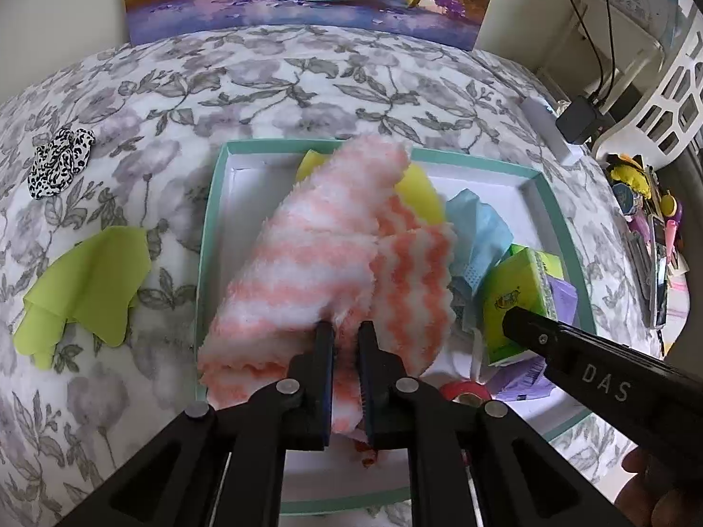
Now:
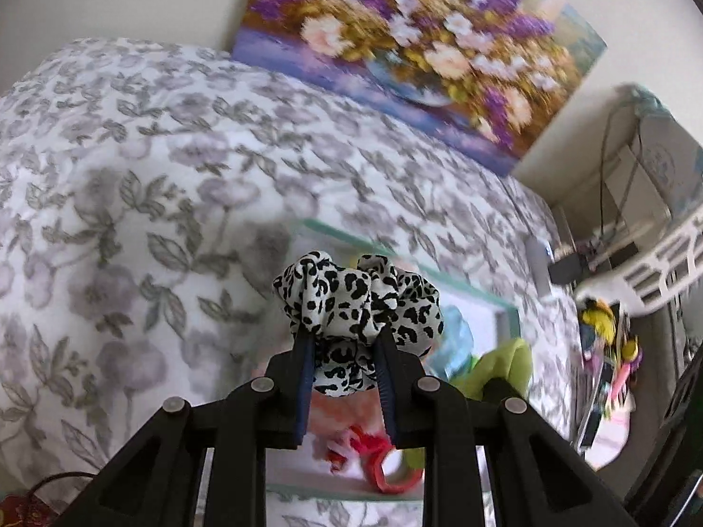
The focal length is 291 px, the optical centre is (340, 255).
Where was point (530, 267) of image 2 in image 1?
[535, 130]
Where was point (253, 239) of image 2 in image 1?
[182, 196]
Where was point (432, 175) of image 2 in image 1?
[384, 61]
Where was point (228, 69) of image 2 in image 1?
[129, 54]
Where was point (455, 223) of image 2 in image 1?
[430, 100]
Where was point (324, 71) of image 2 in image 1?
[227, 11]
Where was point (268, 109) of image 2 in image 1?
[176, 67]
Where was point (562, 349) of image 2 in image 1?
[604, 215]
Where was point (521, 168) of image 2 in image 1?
[485, 34]
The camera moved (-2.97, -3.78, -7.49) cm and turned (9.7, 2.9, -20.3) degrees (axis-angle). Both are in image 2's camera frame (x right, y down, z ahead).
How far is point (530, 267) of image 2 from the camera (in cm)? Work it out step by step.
In image 1: (535, 130)
Lens distortion: too large to triangulate
Estimated depth ≈ 42.7 cm
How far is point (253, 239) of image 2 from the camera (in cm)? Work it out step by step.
In image 1: (182, 196)
Lens distortion: too large to triangulate
Estimated depth ≈ 27.3 cm
